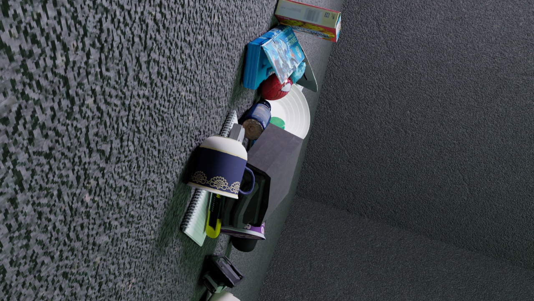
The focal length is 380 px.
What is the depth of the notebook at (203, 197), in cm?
77.1
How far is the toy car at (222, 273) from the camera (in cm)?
96.8
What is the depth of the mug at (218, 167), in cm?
63.2
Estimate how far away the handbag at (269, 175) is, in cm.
79.1
